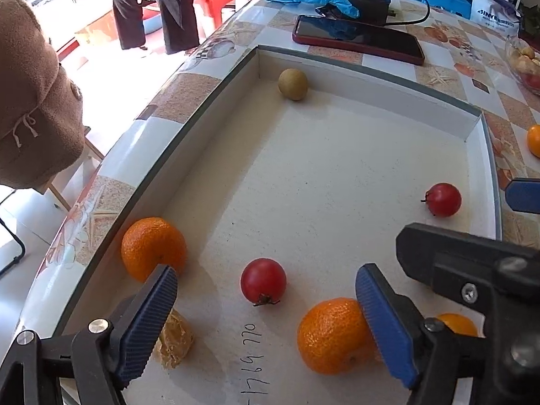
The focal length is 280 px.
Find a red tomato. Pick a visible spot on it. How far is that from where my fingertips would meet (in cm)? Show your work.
Where the fingertips would meet: pixel (265, 268), depth ≈ 13.1 cm
Red tomato: pixel (263, 282), depth ≈ 13.0 cm
Forward = object depth - fingertip depth = 13.0 - 13.1 = -0.1 cm
Right of the fingertips ≈ -0.1 cm
Down from the fingertips ≈ 0.7 cm
Total distance = sqrt(forward^2 + right^2 + down^2) = sqrt((-0.1)^2 + (-0.1)^2 + 0.7^2) = 0.7 cm
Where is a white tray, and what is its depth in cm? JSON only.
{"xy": [314, 185], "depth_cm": 18.2}
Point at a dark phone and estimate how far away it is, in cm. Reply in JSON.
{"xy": [352, 36], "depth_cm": 28.4}
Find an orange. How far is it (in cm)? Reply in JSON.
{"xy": [334, 335], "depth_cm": 10.1}
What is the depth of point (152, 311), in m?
0.09
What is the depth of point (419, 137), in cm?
20.2
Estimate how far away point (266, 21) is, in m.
0.32
